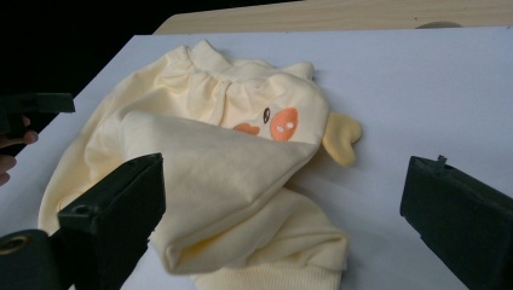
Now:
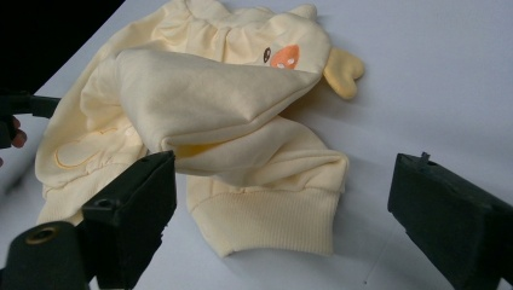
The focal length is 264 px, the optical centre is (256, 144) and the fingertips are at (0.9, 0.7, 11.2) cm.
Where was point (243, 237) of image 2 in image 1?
out of view
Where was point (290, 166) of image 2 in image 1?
[292, 244]
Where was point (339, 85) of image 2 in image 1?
[337, 153]
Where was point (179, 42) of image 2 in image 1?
[181, 91]
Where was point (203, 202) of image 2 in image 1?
[206, 275]
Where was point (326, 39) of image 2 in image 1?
[323, 104]
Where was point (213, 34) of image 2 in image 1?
[214, 85]
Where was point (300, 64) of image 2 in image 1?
[299, 132]
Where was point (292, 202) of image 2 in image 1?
[294, 280]
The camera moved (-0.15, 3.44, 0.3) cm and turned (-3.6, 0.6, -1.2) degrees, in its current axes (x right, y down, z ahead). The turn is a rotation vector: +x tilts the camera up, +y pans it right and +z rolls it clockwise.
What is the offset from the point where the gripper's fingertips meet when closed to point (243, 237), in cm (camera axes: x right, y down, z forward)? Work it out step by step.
In image 1: out of view, so can't triangulate
Estimated depth ≈ 14.7 cm
Right of the camera = (x − centre x) × depth / focal length = (243 − 256) × 14.7 / 264 = -0.7 cm
Down from the camera = (y − centre y) × depth / focal length = (237 − 144) × 14.7 / 264 = 5.2 cm
Offset = (right, down, depth) − fingertips = (-0.7, 5.2, 14.7) − (0.9, 0.7, 11.2) = (-1.6, 4.5, 3.5) cm
Between the fingers? no
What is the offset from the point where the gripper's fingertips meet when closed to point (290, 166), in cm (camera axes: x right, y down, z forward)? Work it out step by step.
In image 1: (292, 244)
Lens distortion: small
Without the rotation = (292, 244) rotated by (3.6, -0.6, 1.2) degrees = (287, 226)
Parallax in y = 226 − 166 = 60 px
Pixels from centre = 226 − 144 = 82 px
Depth = (focal length × move down − pixels from centre × move ahead) / parallax = (264 × 3.44 − 82 × 0.3) / 60 = (908.16 − 24.6) / 60 = 883.56 / 60 = 14.7 cm
Right of the camera = (x − centre x) × depth / focal length = (290 − 256) × 14.7 / 264 = 1.9 cm
Down from the camera = (y − centre y) × depth / focal length = (166 − 144) × 14.7 / 264 = 1.2 cm
Offset = (right, down, depth) − fingertips = (1.9, 1.2, 14.7) − (0.9, 0.7, 11.2) = (1.0, 0.5, 3.5) cm
Between the fingers? no
